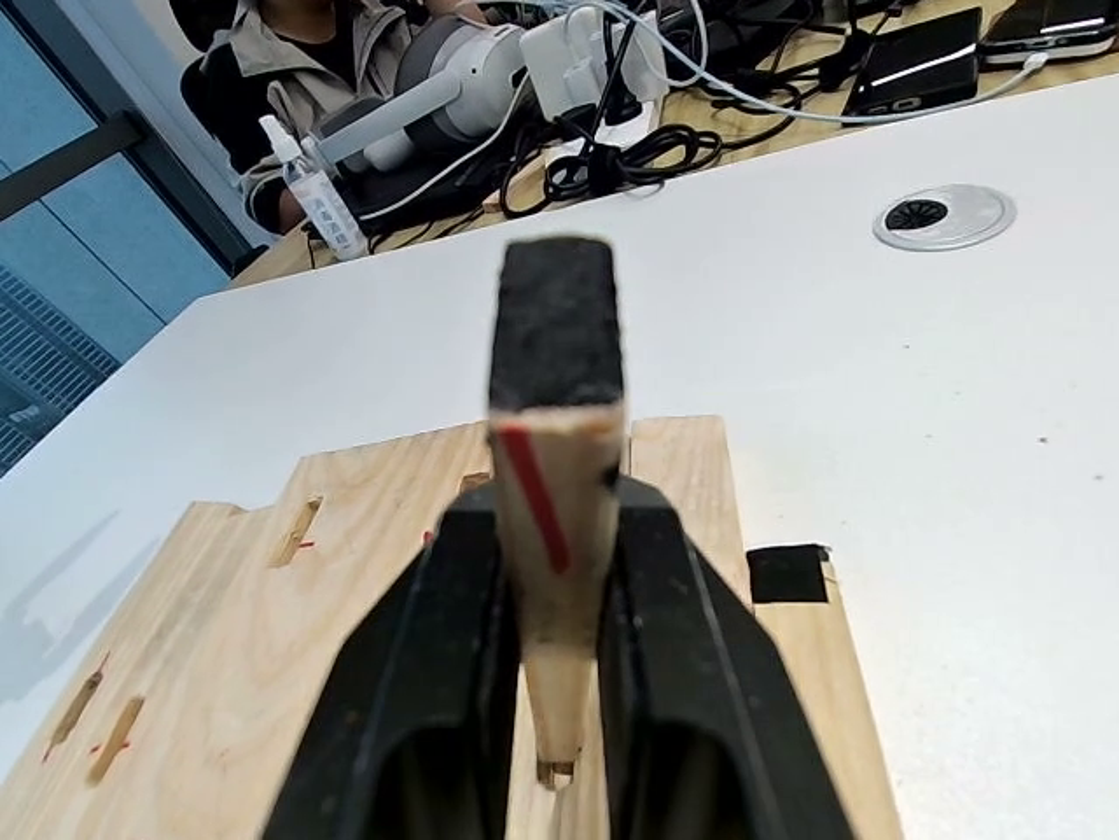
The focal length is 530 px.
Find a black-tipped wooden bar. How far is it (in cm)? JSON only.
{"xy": [556, 448], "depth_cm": 5.6}
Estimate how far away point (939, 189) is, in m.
0.281
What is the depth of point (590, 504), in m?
0.061
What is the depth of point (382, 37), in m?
0.895
